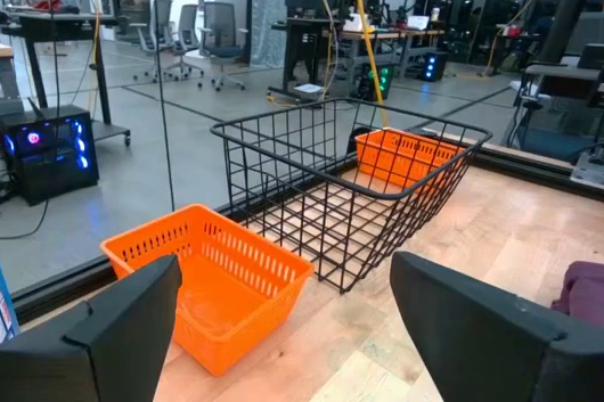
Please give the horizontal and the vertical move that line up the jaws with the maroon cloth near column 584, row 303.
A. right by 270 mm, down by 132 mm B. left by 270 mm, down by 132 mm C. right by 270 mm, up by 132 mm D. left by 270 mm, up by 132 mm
A. right by 270 mm, down by 132 mm
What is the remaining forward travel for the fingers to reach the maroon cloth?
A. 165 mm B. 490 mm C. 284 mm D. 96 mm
A. 165 mm
